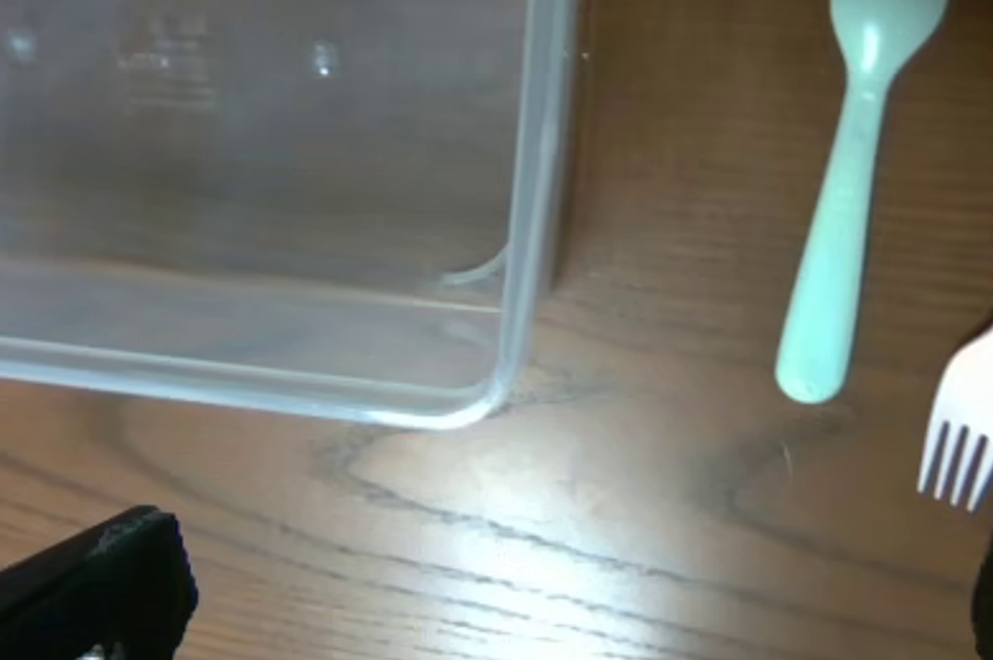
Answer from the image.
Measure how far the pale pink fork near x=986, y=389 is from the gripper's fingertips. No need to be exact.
209 mm
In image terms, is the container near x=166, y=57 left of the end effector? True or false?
True
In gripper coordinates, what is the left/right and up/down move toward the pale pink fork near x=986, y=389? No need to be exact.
Right: 130 mm, down: 66 mm
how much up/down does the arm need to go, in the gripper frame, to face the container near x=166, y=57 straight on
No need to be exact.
Up: 23 mm
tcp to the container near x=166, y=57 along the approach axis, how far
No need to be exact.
226 mm
